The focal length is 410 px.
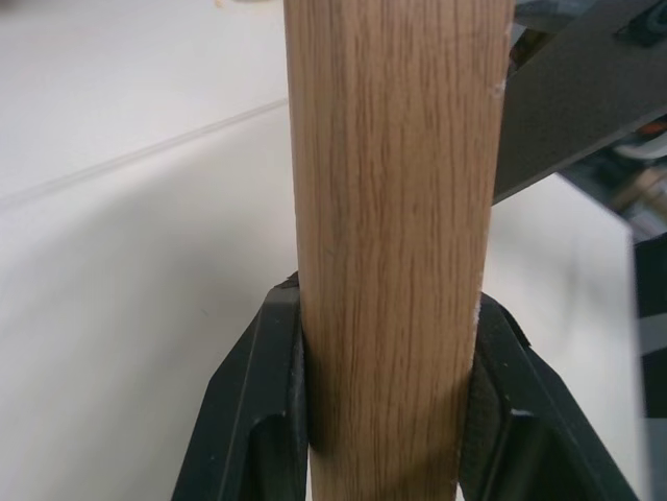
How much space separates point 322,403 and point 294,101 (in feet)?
0.17

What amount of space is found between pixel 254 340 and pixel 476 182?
0.04 m

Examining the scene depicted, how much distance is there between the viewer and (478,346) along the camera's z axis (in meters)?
0.07

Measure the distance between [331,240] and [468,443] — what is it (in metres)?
0.04

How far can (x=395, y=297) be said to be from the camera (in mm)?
64

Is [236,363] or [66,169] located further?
[66,169]

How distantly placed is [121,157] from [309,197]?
234 mm

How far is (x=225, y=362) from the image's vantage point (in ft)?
0.22

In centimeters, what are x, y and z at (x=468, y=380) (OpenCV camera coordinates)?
(2.2, 2.2, 6.9)

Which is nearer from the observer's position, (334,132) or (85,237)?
(334,132)

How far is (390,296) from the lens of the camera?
2.52 inches

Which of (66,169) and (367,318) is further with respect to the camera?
(66,169)

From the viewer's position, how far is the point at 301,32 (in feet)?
0.20

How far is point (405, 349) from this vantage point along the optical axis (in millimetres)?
65

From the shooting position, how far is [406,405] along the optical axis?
0.224 ft

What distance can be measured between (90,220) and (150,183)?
4.6cm

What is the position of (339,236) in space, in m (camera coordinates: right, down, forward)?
(0.001, -0.002, 0.064)

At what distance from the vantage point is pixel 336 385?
0.227ft

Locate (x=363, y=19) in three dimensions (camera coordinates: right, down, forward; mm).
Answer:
(4, -33, 57)

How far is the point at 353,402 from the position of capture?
69 millimetres
